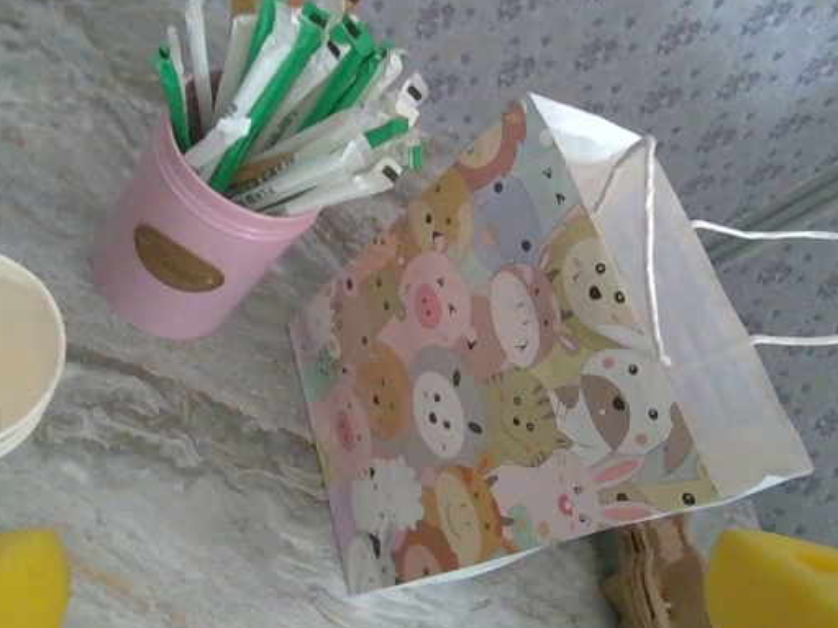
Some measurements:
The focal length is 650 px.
Q1. How far away does the cartoon bag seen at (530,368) sit from the point where this was shot (cm)? Use a full sentence.
A1. The camera sees the cartoon bag at a depth of 32.8 cm.

Q2. Should the hand be moved left or right to match up with the cartoon bag? Use a full sentence.
A2. With respect to the fingers, the cartoon bag is located on the right.

